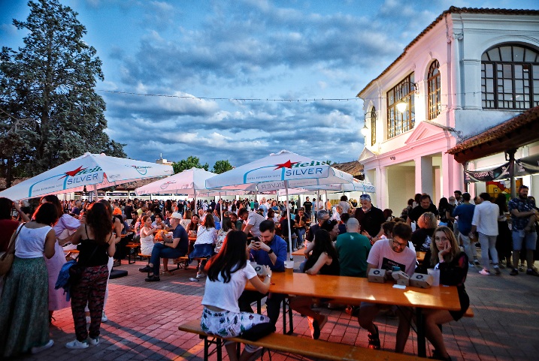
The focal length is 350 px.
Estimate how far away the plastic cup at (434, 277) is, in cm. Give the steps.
Endpoints: (433, 268), (433, 286)
True span ≈ 18.8 cm
Span in the image = 286 - 268 = 18 px
Depth = focal length * true span / span in the image = 350 * 18.8 / 18 = 365.6 cm
